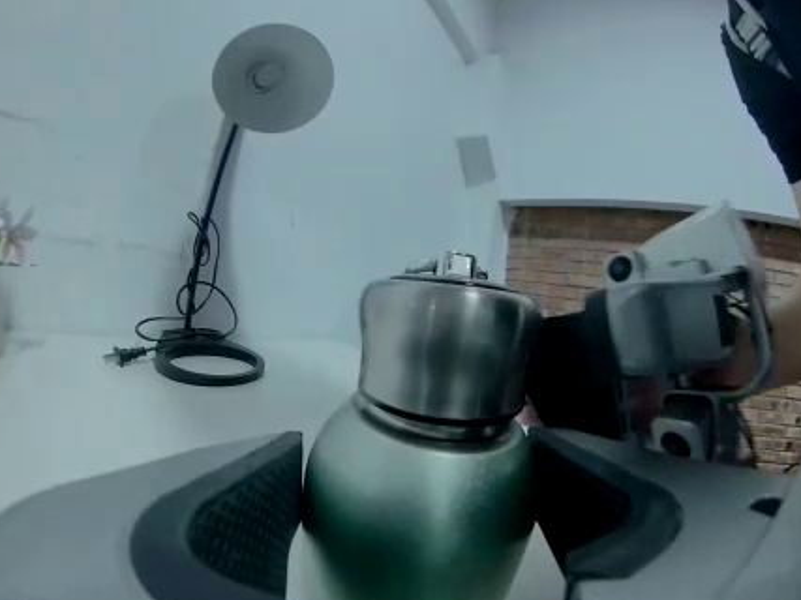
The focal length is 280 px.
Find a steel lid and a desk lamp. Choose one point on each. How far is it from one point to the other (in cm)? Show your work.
Steel lid: pixel (449, 344), depth ≈ 7.8 cm
Desk lamp: pixel (269, 79), depth ≈ 29.8 cm
Offset in the image plane ≈ 37.2 cm
Depth offset = 29.8 − 7.8 = 22.0 cm
Distance = √(offset in the image plane² + depth offset²) = √(37.2² + 22.0²) = 43.2 cm
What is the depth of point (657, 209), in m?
0.95
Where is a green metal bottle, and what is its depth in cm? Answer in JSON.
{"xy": [415, 540], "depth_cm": 6.7}
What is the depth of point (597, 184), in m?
1.03
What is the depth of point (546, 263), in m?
1.26
